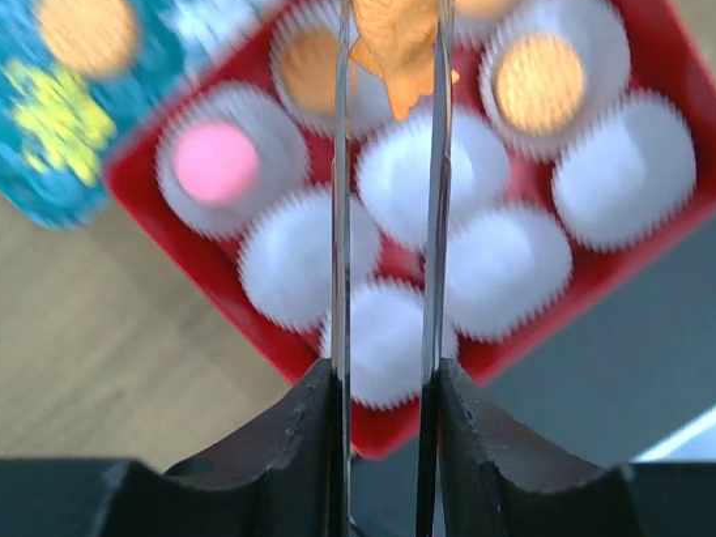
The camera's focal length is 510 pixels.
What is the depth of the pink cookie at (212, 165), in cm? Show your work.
Physical span ≈ 4.4 cm
Opposite edges: (186, 192), (245, 133)
Apparent span = √((245 - 186)² + (192 - 133)²) = 83 px
Depth = focal length × physical span / apparent span = 510 × 4.4 / 83 = 27.0 cm
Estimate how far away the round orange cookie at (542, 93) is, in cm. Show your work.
Physical span ≈ 4.9 cm
Opposite edges: (528, 38), (552, 131)
Apparent span = √((552 - 528)² + (131 - 38)²) = 96 px
Depth = focal length × physical span / apparent span = 510 × 4.9 / 96 = 26.0 cm
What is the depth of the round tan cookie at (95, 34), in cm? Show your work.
Physical span ≈ 4.8 cm
Opposite edges: (41, 34), (139, 34)
Apparent span = 139 - 41 = 98 px
Depth = focal length × physical span / apparent span = 510 × 4.8 / 98 = 25.0 cm
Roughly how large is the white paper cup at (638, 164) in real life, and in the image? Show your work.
Physical span ≈ 8.0 cm
Opposite edges: (568, 228), (685, 123)
Apparent span = √((685 - 568)² + (228 - 123)²) = 157 px
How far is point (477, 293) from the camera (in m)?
0.303
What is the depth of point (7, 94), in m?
0.275
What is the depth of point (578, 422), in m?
0.341
